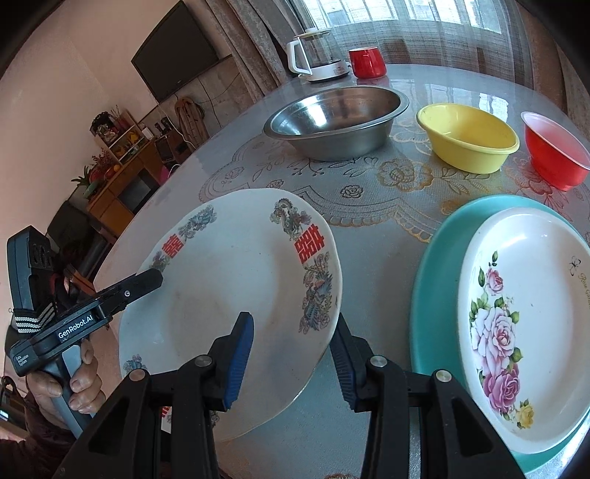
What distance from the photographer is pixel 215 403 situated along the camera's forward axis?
0.061 m

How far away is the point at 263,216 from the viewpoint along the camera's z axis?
0.583 feet

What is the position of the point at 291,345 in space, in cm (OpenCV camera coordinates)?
(0.1, 4.7, 11.5)

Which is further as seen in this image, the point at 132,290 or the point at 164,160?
the point at 164,160

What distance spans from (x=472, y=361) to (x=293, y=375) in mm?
85

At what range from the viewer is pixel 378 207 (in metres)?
0.177

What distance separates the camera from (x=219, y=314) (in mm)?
164

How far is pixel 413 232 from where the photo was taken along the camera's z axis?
0.152 meters

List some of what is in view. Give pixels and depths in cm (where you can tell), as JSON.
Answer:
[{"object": "teal plate", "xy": [435, 295], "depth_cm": 11.3}, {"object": "dragon plate", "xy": [229, 295], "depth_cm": 17.1}, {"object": "table", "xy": [369, 206], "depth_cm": 18.1}, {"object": "rose plate", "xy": [535, 332]}]

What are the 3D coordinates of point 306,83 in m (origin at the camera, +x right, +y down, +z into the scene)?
(0.051, -0.545, 0.553)

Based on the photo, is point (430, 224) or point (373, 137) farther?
point (373, 137)

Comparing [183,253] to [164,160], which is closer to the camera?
[183,253]

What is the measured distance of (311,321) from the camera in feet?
0.363

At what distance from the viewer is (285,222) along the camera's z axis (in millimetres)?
162

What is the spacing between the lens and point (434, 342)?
0.098 metres

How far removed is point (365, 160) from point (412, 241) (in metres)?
0.119

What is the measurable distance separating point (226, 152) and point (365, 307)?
37.7 cm

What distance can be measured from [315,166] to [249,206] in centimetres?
10.6
